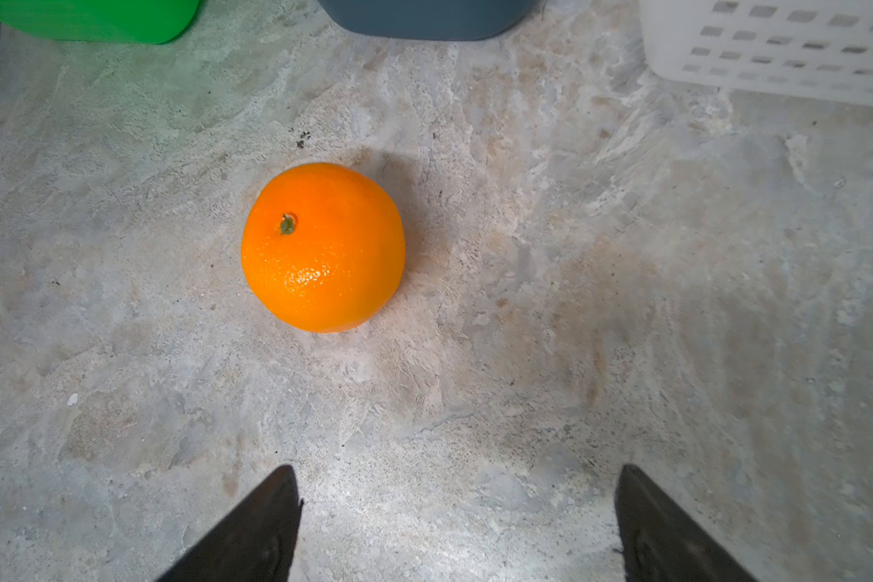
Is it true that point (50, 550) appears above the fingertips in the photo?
No.
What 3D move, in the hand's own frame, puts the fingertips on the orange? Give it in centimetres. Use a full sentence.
The fingertips will meet the orange after a gripper-frame move of 5.5cm to the left, 2.7cm up and 8.5cm forward.
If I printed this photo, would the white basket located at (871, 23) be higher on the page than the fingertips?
Yes.
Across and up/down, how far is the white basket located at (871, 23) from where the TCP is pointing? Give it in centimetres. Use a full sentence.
In the plane perpendicular to the gripper's axis, the tool must move to align with the white basket located at (871, 23) by 12.7cm to the right and 9.8cm up.
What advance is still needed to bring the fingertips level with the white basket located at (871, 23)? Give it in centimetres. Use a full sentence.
For the fingertips to be even with the white basket located at (871, 23), the arm must advance 7.2cm.
